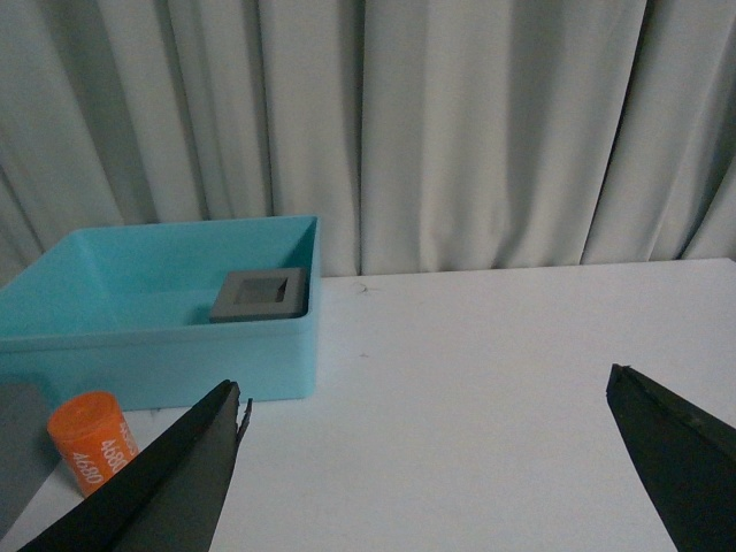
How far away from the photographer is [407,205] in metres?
0.60

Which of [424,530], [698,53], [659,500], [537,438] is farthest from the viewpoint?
[698,53]

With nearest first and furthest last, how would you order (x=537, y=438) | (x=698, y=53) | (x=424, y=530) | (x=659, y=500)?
(x=659, y=500) < (x=424, y=530) < (x=537, y=438) < (x=698, y=53)

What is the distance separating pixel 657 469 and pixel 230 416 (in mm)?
84

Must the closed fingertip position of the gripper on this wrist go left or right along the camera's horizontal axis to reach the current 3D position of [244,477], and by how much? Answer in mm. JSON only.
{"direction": "left", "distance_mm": 113}

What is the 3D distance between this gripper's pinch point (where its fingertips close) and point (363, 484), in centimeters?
31.2

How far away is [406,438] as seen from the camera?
1.361ft

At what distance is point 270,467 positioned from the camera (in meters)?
0.39

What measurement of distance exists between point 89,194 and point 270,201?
22.8cm

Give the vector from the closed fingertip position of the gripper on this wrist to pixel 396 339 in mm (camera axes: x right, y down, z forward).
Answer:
(24, 46, 437)

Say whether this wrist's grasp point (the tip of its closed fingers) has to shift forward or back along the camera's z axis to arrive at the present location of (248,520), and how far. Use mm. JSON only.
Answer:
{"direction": "forward", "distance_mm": 252}

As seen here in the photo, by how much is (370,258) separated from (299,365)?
0.26m

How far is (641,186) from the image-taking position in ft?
1.93

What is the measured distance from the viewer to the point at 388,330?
0.55 m

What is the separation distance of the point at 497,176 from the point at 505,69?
130 millimetres

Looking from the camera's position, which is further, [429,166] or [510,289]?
[510,289]

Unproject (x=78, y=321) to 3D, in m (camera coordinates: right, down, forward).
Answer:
(-0.363, 0.050, 0.569)

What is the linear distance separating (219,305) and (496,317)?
32.7 centimetres

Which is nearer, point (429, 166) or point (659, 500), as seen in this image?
point (659, 500)

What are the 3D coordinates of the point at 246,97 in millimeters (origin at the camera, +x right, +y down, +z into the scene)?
(-139, -210, 519)

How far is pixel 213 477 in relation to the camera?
0.09 meters

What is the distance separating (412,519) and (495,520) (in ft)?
0.21

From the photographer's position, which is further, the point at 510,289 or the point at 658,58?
the point at 510,289

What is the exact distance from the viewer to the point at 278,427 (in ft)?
1.41

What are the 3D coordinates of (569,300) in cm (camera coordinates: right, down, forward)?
(26.2, 2.5, 59.4)

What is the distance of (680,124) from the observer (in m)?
0.54

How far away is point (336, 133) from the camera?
0.55 m
